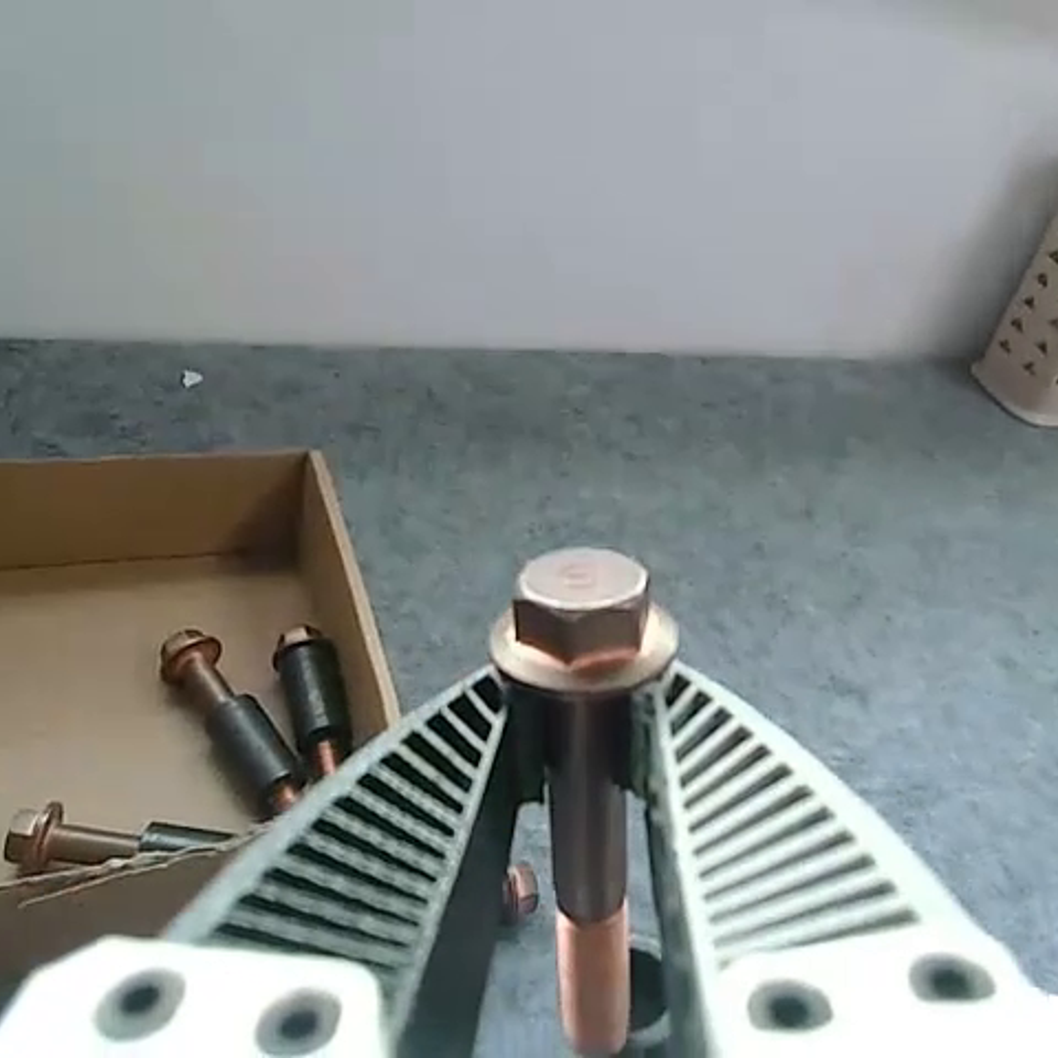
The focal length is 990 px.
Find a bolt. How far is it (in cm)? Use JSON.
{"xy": [602, 600], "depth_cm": 11.4}
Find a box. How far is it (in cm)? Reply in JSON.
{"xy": [40, 578], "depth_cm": 34.9}
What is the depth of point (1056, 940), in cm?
34.7
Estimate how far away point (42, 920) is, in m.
0.24
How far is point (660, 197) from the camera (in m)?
0.51
